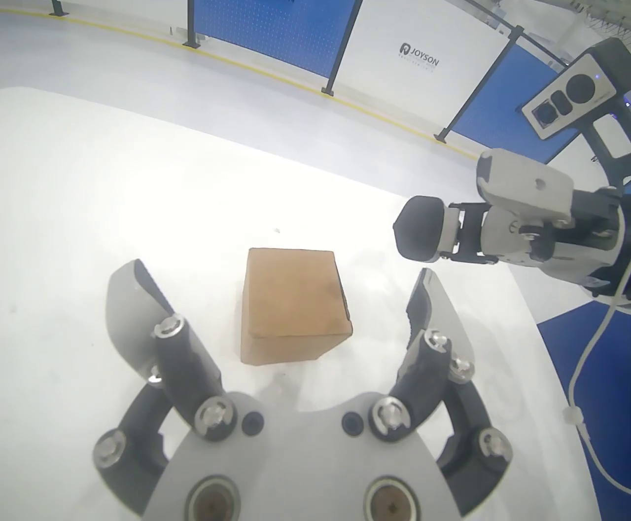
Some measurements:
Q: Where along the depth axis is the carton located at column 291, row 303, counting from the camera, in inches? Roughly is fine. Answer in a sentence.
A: The camera is separated from the carton located at column 291, row 303 by 7 in.
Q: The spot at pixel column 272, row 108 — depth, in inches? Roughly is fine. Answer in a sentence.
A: In this image, the depth of the spot at pixel column 272, row 108 is roughly 78 in.
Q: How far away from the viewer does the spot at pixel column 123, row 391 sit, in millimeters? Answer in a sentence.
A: In camera coordinates, the spot at pixel column 123, row 391 has a depth of 185 mm.
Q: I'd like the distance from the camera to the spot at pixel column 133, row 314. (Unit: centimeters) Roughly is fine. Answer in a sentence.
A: Measured from the camera, the spot at pixel column 133, row 314 is 7 cm away.
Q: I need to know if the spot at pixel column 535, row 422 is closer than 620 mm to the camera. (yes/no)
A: Yes
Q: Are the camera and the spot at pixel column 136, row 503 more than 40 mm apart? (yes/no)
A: Yes
